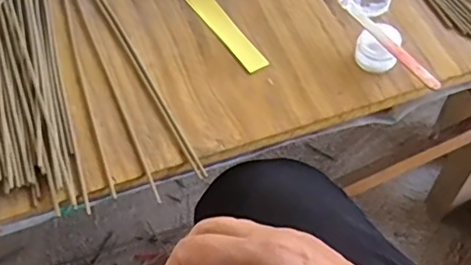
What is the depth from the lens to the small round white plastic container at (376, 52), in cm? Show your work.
Edges: (378, 23), (378, 73)
Physical size across the view ≈ 4.4 cm
Size in pixels = 73 - 23 = 50 px
Focal length ≈ 560 px
Distance = focal length × physical size / size in pixels = 560 × 4.4 / 50 = 49.3 cm
